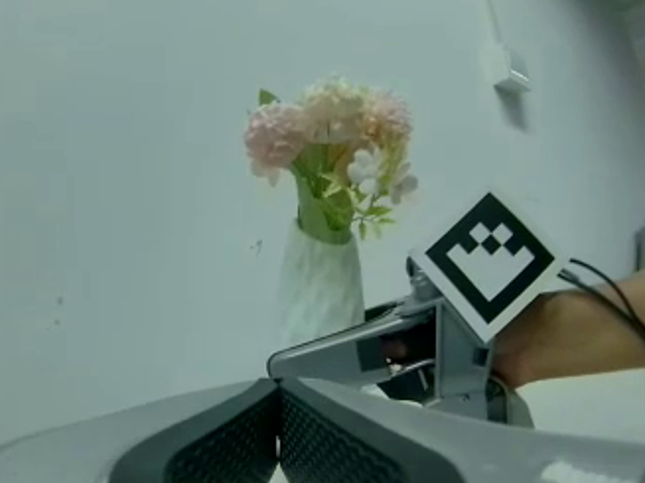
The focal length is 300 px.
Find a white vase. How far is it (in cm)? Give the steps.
Position in the image: (320, 275)
Edge pixels: (279, 283), (361, 283)
Apparent span = 361 - 279 = 82 px
Real span ≈ 6.0 cm
Depth = focal length × real span / apparent span = 300 × 6.0 / 82 = 22.0 cm
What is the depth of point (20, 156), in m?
0.286
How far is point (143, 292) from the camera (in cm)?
32.9
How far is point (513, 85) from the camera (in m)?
0.493
